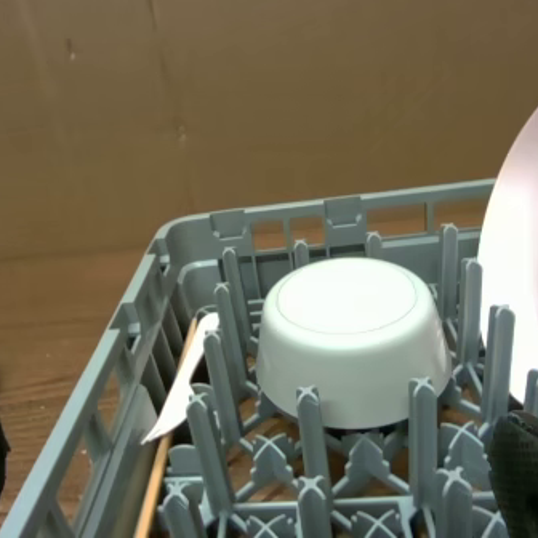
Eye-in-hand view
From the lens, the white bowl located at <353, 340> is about 26.6 cm away.
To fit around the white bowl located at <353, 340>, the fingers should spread 10.2 cm.
